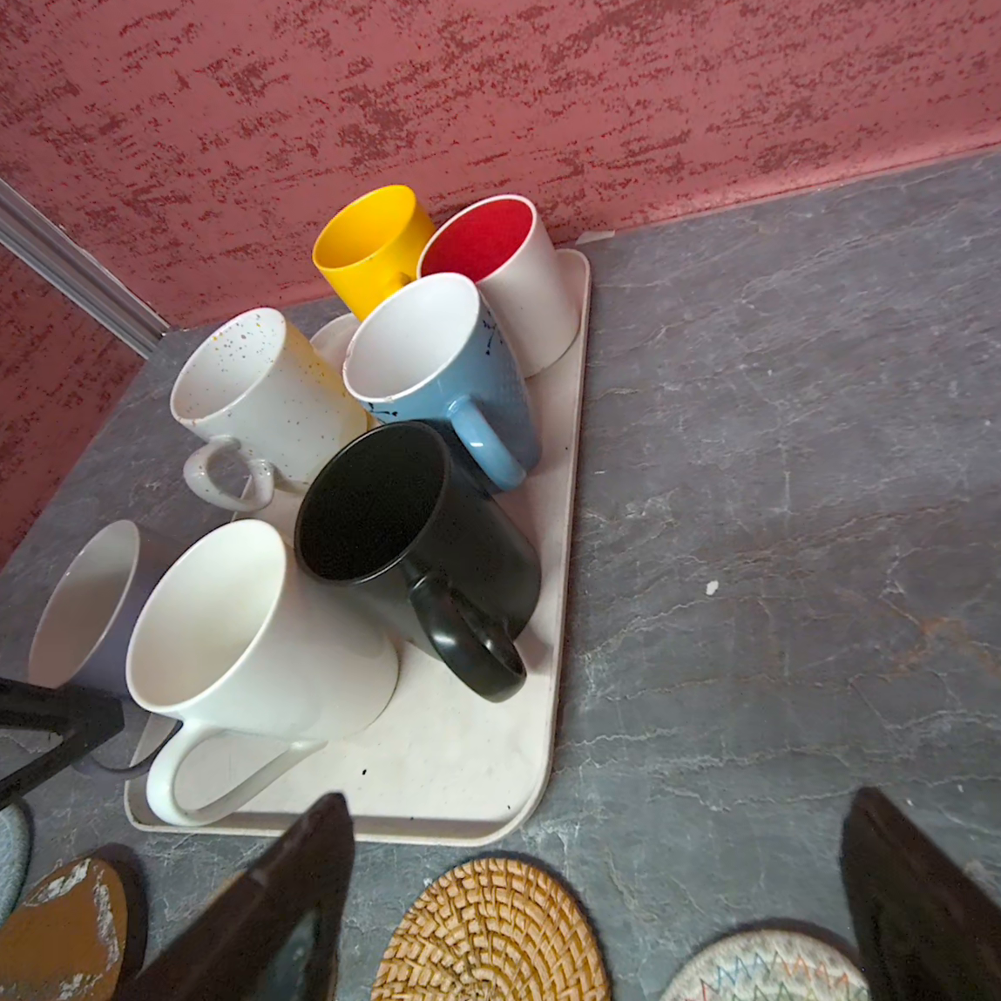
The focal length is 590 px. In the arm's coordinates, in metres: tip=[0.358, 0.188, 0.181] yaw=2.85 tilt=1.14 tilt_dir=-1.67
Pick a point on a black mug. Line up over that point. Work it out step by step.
Black mug: pixel (439, 569)
Going straight down, the gripper lands at: (752, 899)
Gap right in the picture ≈ -0.099 m
Gap up in the picture ≈ 0.108 m
Picture right, in the arm's axes = (cos(yaw), sin(yaw)) = (cos(2.85), sin(2.85)) = (-0.958, 0.287)
Picture up, in the arm's axes = (-sin(yaw), cos(yaw)) = (-0.287, -0.958)
Move = gap right × picture right + gap up × picture up = -0.099 × (-0.958, 0.287) + 0.108 × (-0.287, -0.958) = (0.064, -0.132) m
Target = tip + move = (0.358, 0.188) + (0.064, -0.132) = (0.422, 0.056) m
Length of the move = √(0.064² + (-0.132)²) = 0.147 m
Already lined up (within 0.02 m)? 0.147 ≥ 0.02, so no
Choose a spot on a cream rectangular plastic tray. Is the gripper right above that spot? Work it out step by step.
Cream rectangular plastic tray: pixel (439, 776)
Going straight down, the gripper lands at: (752, 899)
Gap right in the picture ≈ -0.141 m
Gap up in the picture ≈ 0.051 m
Picture right, in the arm's axes = (cos(yaw), sin(yaw)) = (cos(2.85), sin(2.85)) = (-0.958, 0.287)
Picture up, in the arm's axes = (-sin(yaw), cos(yaw)) = (-0.287, -0.958)
Move = gap right × picture right + gap up × picture up = -0.141 × (-0.958, 0.287) + 0.051 × (-0.287, -0.958) = (0.120, -0.089) m
Target = tip + move = (0.358, 0.188) + (0.120, -0.089) = (0.478, 0.099) m
Length of the move = √(0.120² + (-0.089)²) = 0.149 m
Lined up (within 0.02 m)? 0.149 ≥ 0.02, so no
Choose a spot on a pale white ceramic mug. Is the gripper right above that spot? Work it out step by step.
Pale white ceramic mug: pixel (260, 395)
Going straight down, the gripper lands at: (752, 899)
Gap right in the picture ≈ -0.236 m
Gap up in the picture ≈ 0.239 m
Picture right, in the arm's axes = (cos(yaw), sin(yaw)) = (cos(2.85), sin(2.85)) = (-0.958, 0.287)
Picture up, in the arm's axes = (-sin(yaw), cos(yaw)) = (-0.287, -0.958)
Move = gap right × picture right + gap up × picture up = -0.236 × (-0.958, 0.287) + 0.239 × (-0.287, -0.958) = (0.157, -0.297) m
Target = tip + move = (0.358, 0.188) + (0.157, -0.297) = (0.515, -0.109) m
Length of the move = √(0.157² + (-0.297)²) = 0.336 m
Lined up (within 0.02 m)? 0.336 ≥ 0.02, so no
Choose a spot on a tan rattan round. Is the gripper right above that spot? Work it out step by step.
Tan rattan round: pixel (491, 961)
Going straight down, the gripper lands at: (752, 899)
Gap right in the picture ≈ -0.106 m
Gap up in the picture ≈ -0.017 m
Picture right, in the arm's axes = (cos(yaw), sin(yaw)) = (cos(2.85), sin(2.85)) = (-0.958, 0.287)
Picture up, in the arm's axes = (-sin(yaw), cos(yaw)) = (-0.287, -0.958)
Move = gap right × picture right + gap up × picture up = -0.106 × (-0.958, 0.287) + (-0.017) × (-0.287, -0.958) = (0.106, -0.014) m
Target = tip + move = (0.358, 0.188) + (0.106, -0.014) = (0.464, 0.174) m
Length of the move = √(0.106² + (-0.014)²) = 0.107 m
Lined up (within 0.02 m)? 0.107 ≥ 0.02, so no
